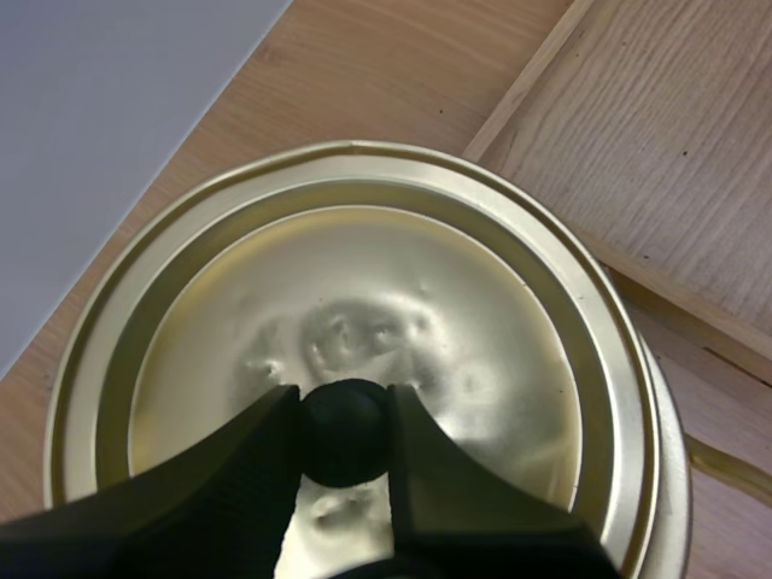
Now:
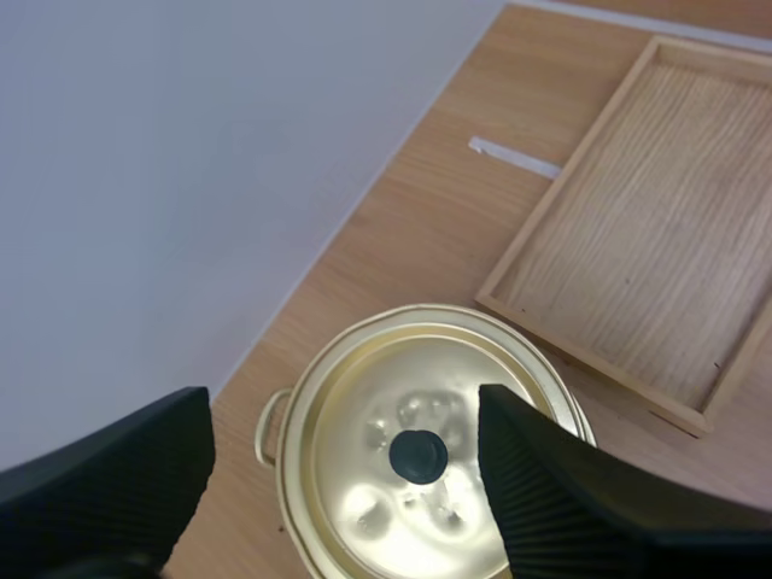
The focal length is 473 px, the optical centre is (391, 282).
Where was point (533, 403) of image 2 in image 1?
[561, 334]
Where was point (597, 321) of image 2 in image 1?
[636, 211]
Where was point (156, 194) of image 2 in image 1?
out of view
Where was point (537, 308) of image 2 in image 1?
[543, 188]
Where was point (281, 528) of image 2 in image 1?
hidden
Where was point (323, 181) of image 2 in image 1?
out of view
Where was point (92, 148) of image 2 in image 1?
out of view
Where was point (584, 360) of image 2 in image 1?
[622, 267]
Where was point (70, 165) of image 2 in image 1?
out of view
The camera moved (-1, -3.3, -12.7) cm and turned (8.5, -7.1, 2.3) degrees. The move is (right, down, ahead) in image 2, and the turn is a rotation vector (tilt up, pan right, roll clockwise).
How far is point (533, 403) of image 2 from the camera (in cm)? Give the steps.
Match in image 1: (561, 334)
Lens distortion: small
Without the rotation = (561, 334) rotated by (-8.5, 7.1, -2.3) degrees = (640, 403)
Parallax in x = 640 − 533 = 107 px
Pixels from centre = 640 − 391 = 249 px
Depth = (focal length × move right − pixels from centre × move ahead) ÷ parallax = (473 × (-1) − 249 × (-12.7)) ÷ 107 = (-473 − (-3162.3)) ÷ 107 = 2689.3 ÷ 107 = 25.1 cm
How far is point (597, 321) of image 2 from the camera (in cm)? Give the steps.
Match in image 1: (636, 211)
Lens distortion: small
Without the rotation = (636, 211) rotated by (-8.5, 7.1, -2.3) degrees = (710, 268)
Parallax in x = 710 − 597 = 113 px
Pixels from centre = 710 − 391 = 319 px
Depth = (focal length × move right − pixels from centre × move ahead) ÷ parallax = (473 × (-1) − 319 × (-12.7)) ÷ 113 = (-473 − (-4051.3)) ÷ 113 = 3578.3 ÷ 113 = 31.7 cm
